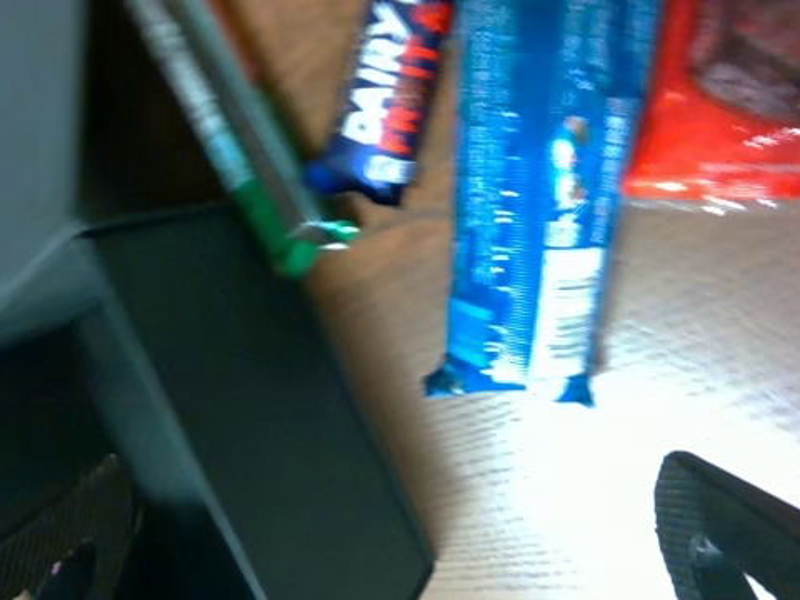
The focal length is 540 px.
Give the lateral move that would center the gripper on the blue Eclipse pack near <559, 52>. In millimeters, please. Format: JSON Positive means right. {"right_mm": 39}
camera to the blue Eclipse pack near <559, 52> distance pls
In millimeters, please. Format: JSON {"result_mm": 120}
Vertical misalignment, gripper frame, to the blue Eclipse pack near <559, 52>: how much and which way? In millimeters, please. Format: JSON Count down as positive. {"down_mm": -71}
